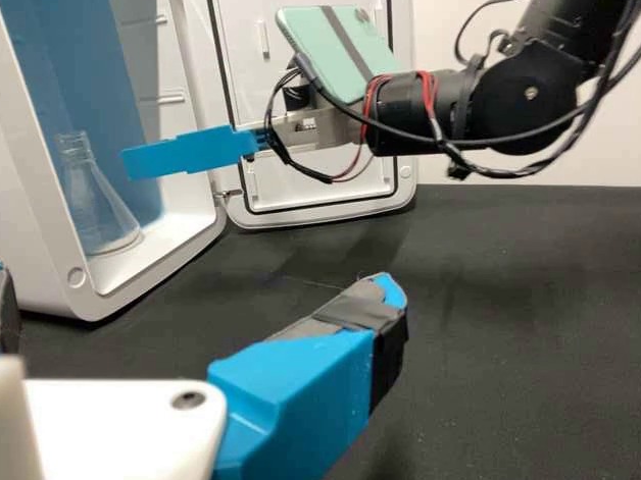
1. At what distance from the camera does the flask appear? In mm, please.
Roughly 531 millimetres.
2. How far does the spot at (72, 349) lie from the point of view of this shot? In mm, please.
Roughly 419 millimetres.
3. Camera distance of the spot at (440, 227)? In mm, please.
Roughly 587 millimetres.
